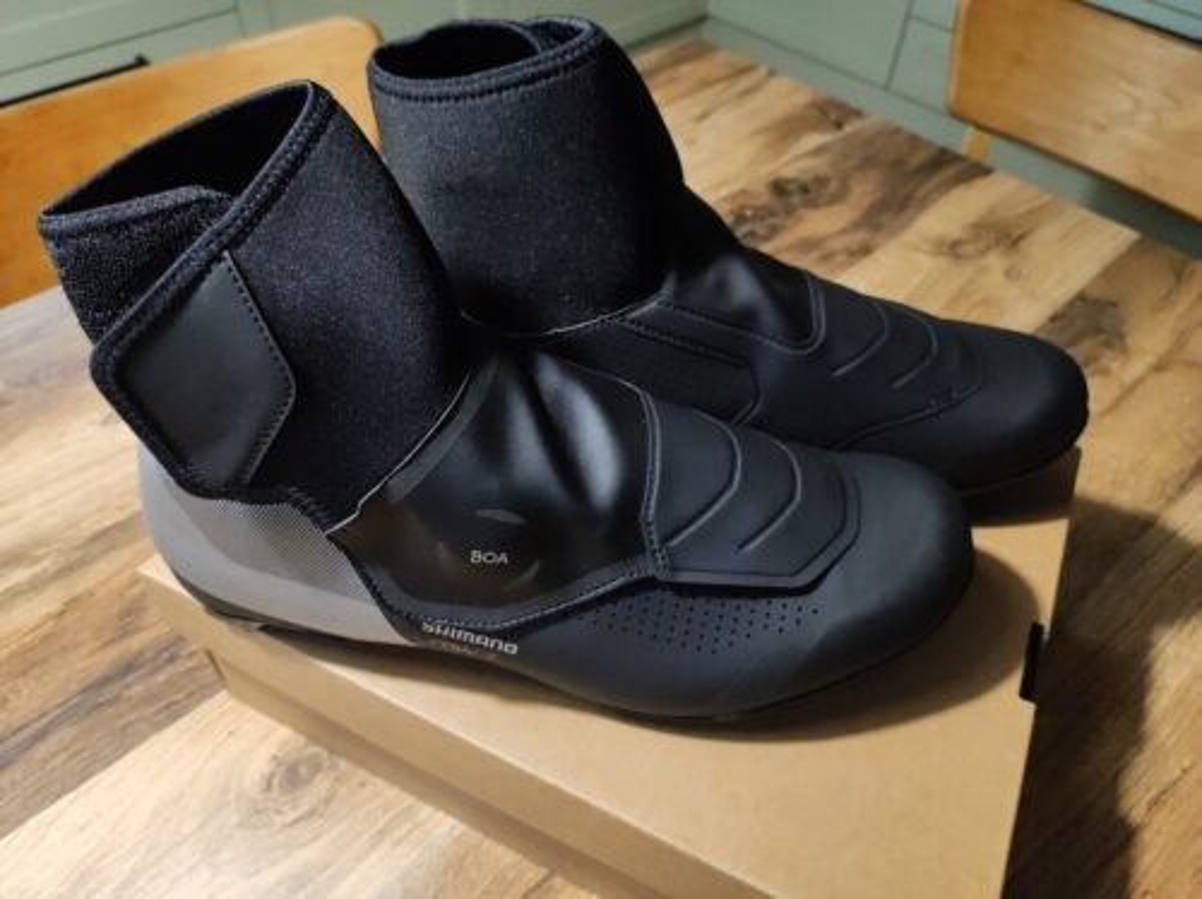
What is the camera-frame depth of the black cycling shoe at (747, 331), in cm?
33.8
